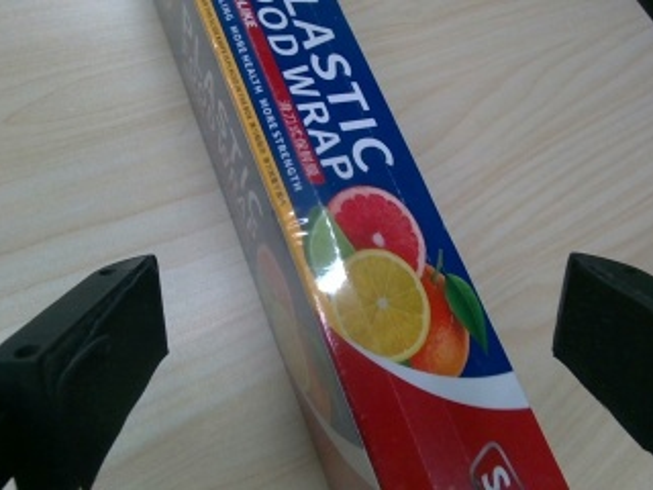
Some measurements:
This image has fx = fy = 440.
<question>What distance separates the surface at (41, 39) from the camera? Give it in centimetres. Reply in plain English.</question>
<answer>Relative to the camera, the surface at (41, 39) sits at a depth of 17.4 centimetres.</answer>
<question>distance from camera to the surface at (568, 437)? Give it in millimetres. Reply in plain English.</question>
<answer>The surface at (568, 437) has a depth from the camera of 184 millimetres.</answer>
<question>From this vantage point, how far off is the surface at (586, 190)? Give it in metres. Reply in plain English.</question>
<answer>Relative to the camera, the surface at (586, 190) sits at a depth of 0.232 metres.</answer>
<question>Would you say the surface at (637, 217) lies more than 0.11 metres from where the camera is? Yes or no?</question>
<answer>Yes</answer>
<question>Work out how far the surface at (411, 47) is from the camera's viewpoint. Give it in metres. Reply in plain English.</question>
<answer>The distance from the camera to the surface at (411, 47) is 0.229 metres.</answer>
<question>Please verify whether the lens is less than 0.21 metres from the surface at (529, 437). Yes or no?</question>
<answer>Yes</answer>
